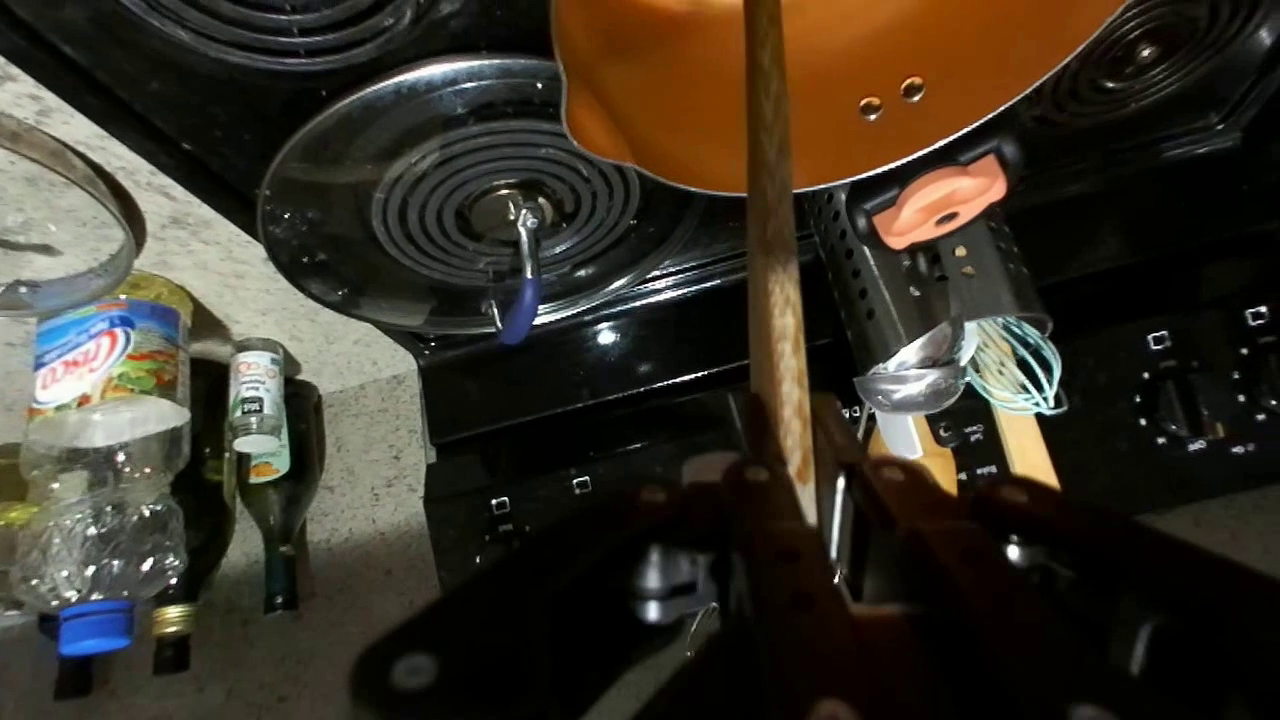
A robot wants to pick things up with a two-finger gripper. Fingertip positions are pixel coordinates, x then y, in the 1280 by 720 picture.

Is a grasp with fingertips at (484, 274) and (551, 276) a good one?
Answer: Yes

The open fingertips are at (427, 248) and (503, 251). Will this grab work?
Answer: No

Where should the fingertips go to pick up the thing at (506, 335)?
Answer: [[491, 275], [544, 276]]

